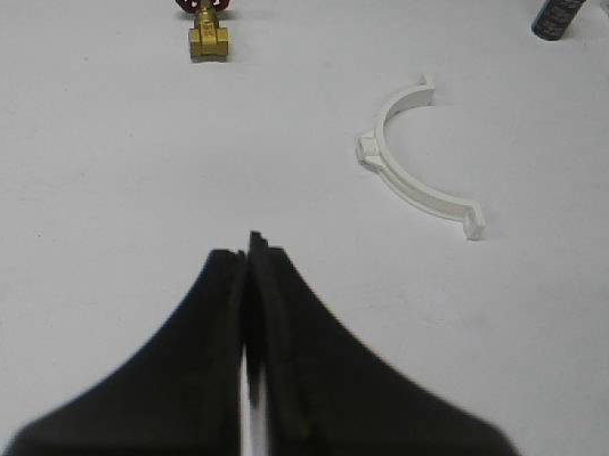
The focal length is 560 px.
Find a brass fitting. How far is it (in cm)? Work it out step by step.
Pixel: (206, 37)
Edge pixels: (193, 27), (225, 27)
Span in the image = 225 − 193 = 32 px
Actual span ≈ 2.8 cm
Depth = focal length × actual span ÷ span in the image = 560 × 2.8 ÷ 32 = 49.0 cm
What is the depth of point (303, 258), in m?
0.380
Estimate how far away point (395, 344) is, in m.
0.346
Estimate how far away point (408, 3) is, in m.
0.561
